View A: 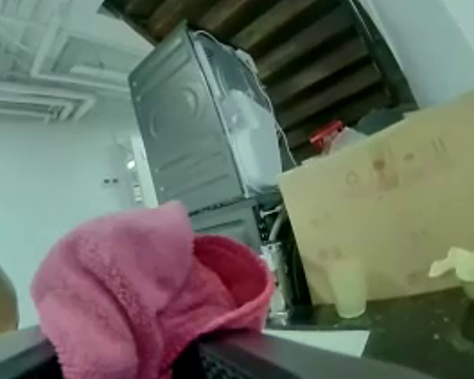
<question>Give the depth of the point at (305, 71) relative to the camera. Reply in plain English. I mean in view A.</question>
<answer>Estimated at 2.12 meters.</answer>
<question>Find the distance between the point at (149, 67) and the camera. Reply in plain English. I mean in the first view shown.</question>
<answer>The depth is 1.24 meters.</answer>
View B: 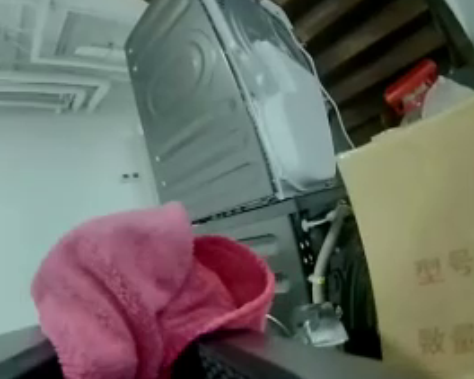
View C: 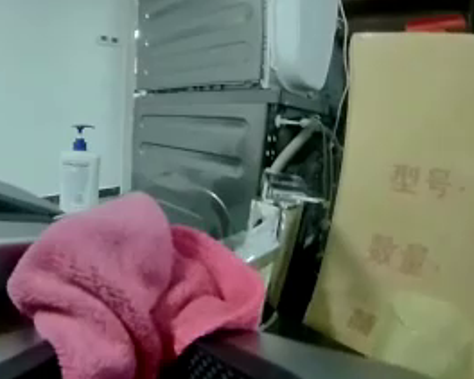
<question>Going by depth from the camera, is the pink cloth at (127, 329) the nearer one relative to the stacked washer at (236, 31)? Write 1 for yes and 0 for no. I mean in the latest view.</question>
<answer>1</answer>
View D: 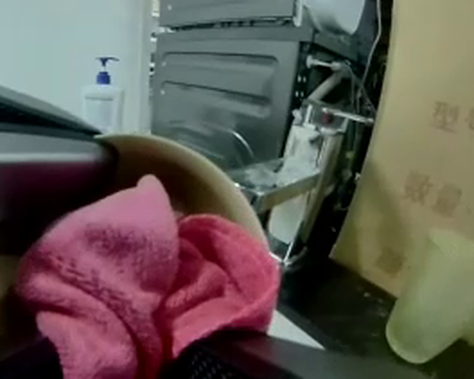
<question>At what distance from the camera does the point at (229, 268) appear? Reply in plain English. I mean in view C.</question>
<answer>Somewhere near 0.11 meters.</answer>
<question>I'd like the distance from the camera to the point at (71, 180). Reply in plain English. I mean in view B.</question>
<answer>About 2.01 meters.</answer>
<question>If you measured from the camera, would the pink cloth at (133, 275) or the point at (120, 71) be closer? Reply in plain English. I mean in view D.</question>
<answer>The pink cloth at (133, 275) is closer.</answer>
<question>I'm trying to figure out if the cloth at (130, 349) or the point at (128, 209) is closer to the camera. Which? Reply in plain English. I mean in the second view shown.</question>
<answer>The cloth at (130, 349), by the look of it.</answer>
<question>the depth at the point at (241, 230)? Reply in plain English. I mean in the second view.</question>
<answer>0.72 meters.</answer>
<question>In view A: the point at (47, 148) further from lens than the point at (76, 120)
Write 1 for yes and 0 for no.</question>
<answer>0</answer>
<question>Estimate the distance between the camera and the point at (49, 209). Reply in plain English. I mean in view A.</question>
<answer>Roughly 2.02 meters from the viewpoint.</answer>
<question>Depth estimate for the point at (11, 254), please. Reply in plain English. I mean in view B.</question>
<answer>Approximately 1.51 meters.</answer>
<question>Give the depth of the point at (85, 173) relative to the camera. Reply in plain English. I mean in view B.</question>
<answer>I'd estimate 2.12 meters.</answer>
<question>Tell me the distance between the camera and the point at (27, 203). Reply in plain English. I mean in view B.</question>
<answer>Somewhere near 1.69 meters.</answer>
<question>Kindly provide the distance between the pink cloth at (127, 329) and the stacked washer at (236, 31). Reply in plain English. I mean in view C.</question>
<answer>I'd say 0.67 meters.</answer>
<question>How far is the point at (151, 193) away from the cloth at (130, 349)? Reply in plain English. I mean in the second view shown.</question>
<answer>They're about 2.64 meters apart.</answer>
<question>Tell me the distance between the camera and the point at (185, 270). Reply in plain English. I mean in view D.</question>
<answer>Roughly 0.10 meters.</answer>
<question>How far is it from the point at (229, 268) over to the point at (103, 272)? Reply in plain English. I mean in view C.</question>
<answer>I get 0.05 meters.</answer>
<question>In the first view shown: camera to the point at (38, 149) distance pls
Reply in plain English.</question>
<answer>It's about 2.06 meters away.</answer>
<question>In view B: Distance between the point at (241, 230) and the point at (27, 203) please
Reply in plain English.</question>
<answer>About 1.88 meters apart.</answer>
